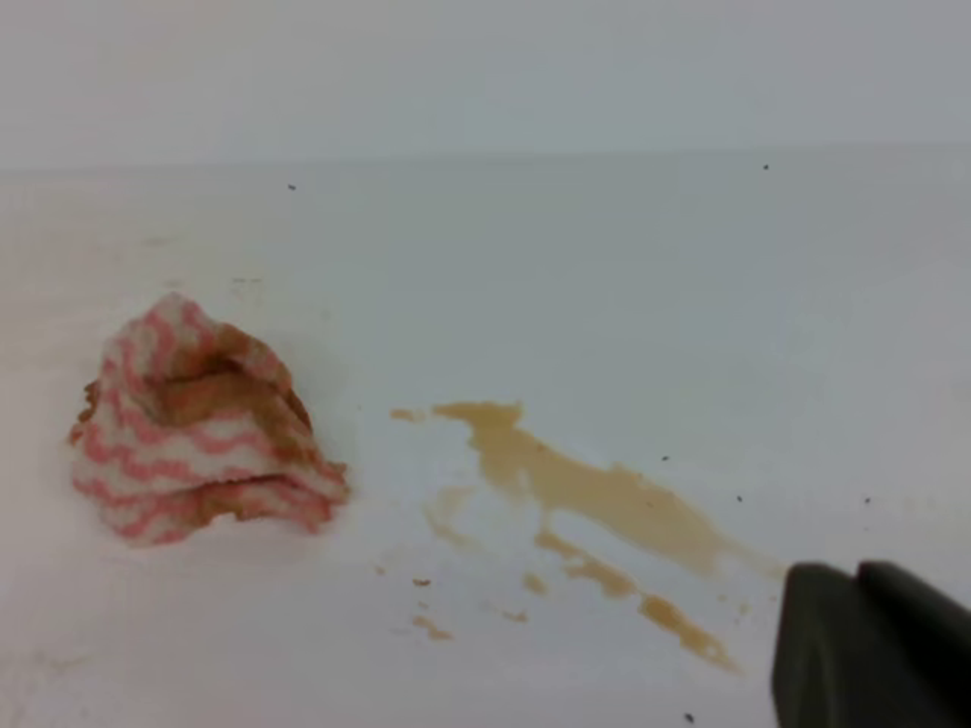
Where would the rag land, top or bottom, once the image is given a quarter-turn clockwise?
top

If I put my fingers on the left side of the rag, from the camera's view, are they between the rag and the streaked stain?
no

